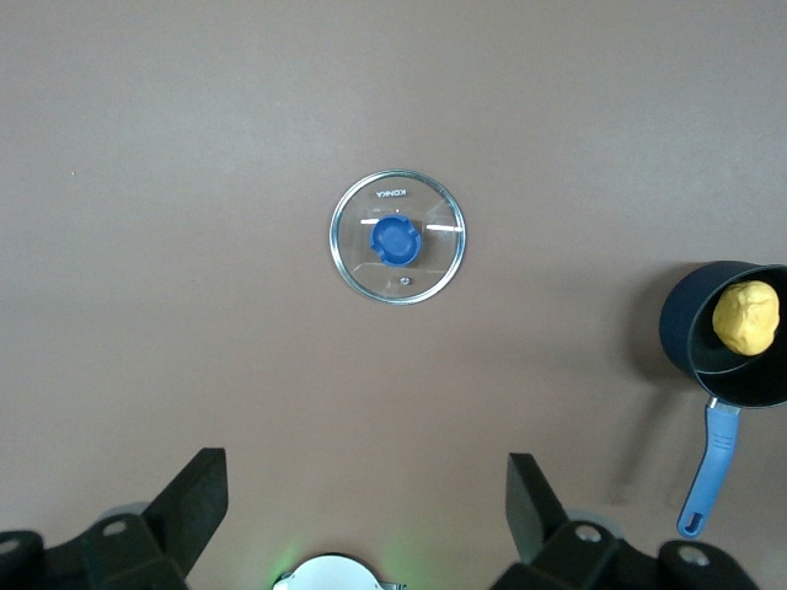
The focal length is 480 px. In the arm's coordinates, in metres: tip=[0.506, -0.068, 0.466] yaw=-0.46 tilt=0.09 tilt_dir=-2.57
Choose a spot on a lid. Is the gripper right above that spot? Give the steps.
Lid: at (397, 226)
Where the gripper would land: (406, 288)
Gap right in the picture ≈ -0.007 m
Gap up in the picture ≈ 0.081 m
Picture right, in the arm's axes = (cos(yaw), sin(yaw)) = (cos(-0.46), sin(-0.46)) = (0.896, -0.444)
Picture up, in the arm's axes = (-sin(yaw), cos(yaw)) = (0.444, 0.896)
Move = gap right × picture right + gap up × picture up = -0.007 × (0.896, -0.444) + 0.081 × (0.444, 0.896) = (0.030, 0.076) m
Target = tip + move = (0.506, -0.068) + (0.030, 0.076) = (0.536, 0.008) m
Length of the move = √(0.030² + 0.076²) = 0.082 m
Lined up (within 0.02 m)? 0.082 ≥ 0.02, so no
